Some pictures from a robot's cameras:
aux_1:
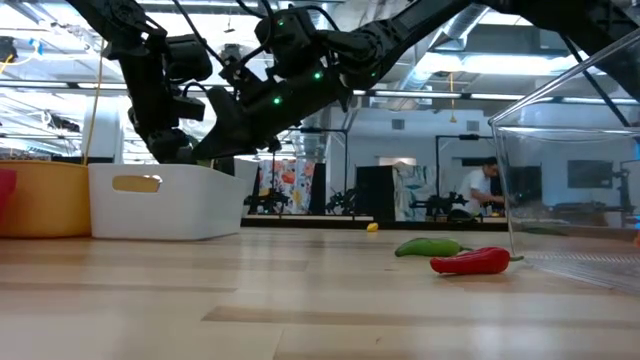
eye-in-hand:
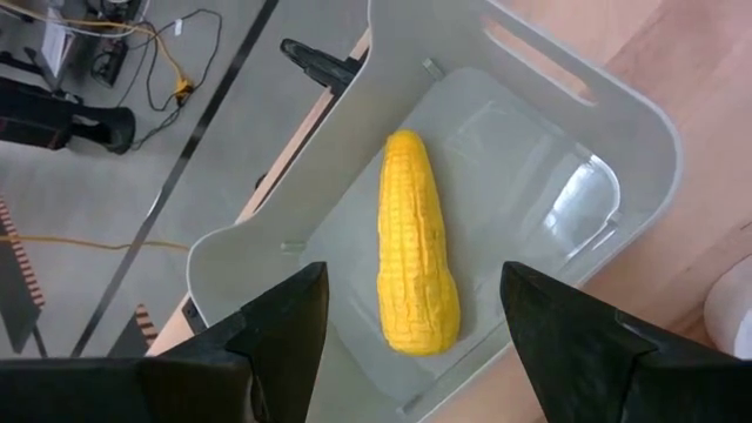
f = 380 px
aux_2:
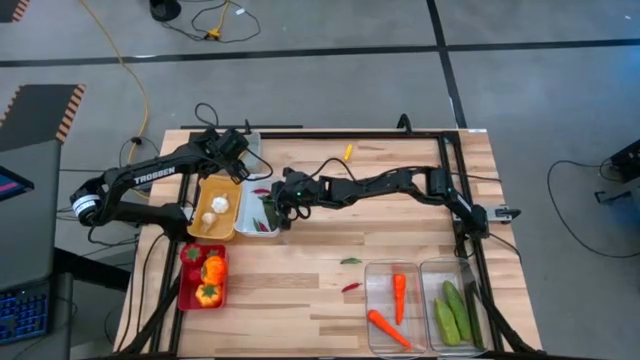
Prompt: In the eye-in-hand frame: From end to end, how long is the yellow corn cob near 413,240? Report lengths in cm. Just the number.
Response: 12.3

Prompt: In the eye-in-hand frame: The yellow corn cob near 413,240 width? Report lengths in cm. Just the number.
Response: 3.6

